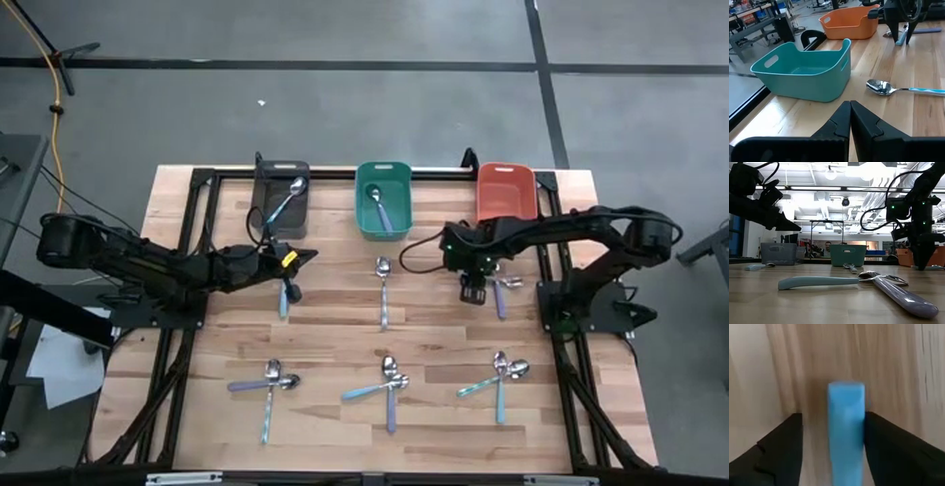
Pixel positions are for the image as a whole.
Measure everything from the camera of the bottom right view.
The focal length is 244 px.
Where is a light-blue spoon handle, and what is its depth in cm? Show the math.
Pixel: (847, 407)
Edge pixels: (829, 448), (862, 448)
Apparent span = 862 - 829 = 33 px
Actual span ~ 1.3 cm
Depth = focal length * actual span / apparent span = 244 * 1.3 / 33 = 9.6 cm
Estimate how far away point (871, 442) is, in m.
0.09
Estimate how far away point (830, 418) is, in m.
0.09
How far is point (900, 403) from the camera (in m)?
0.10
